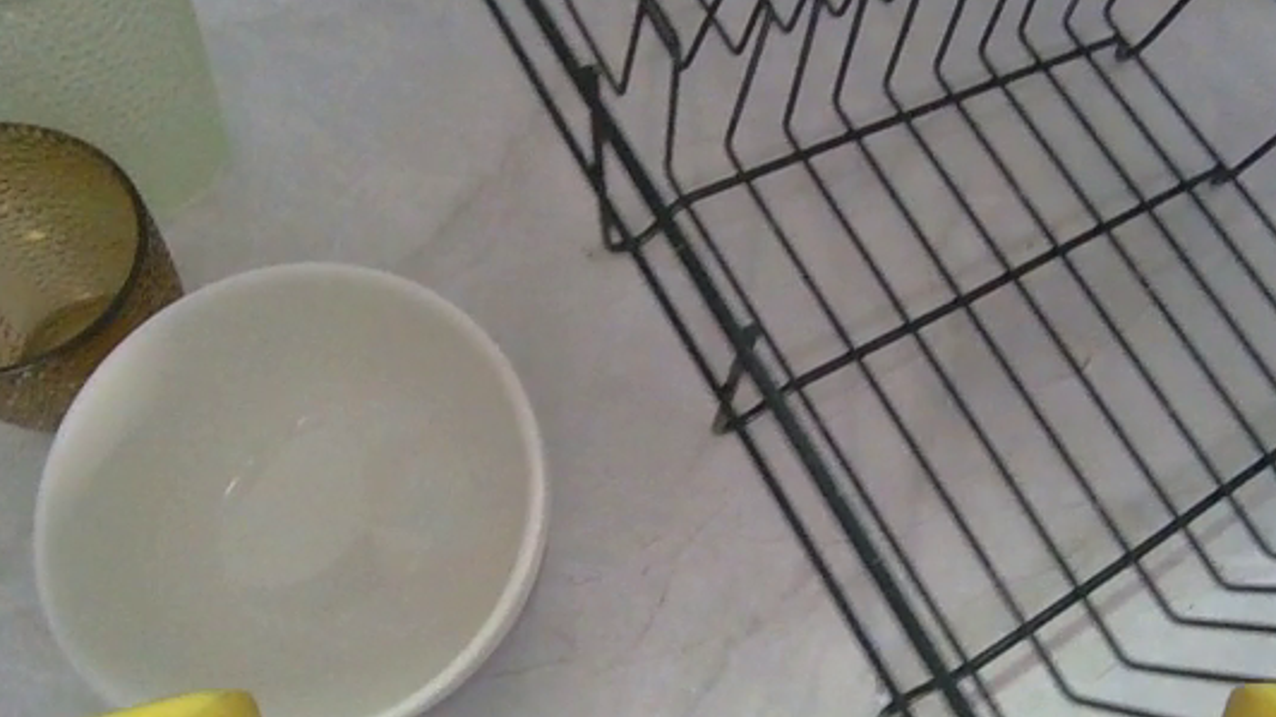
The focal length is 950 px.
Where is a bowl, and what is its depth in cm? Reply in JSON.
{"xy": [291, 502], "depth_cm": 29.4}
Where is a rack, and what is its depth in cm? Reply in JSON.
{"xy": [986, 286], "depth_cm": 38.3}
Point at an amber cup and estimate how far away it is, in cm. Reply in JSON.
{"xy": [51, 274], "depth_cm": 29.2}
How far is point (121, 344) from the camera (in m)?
0.22
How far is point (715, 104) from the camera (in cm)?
39.2
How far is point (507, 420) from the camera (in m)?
0.23
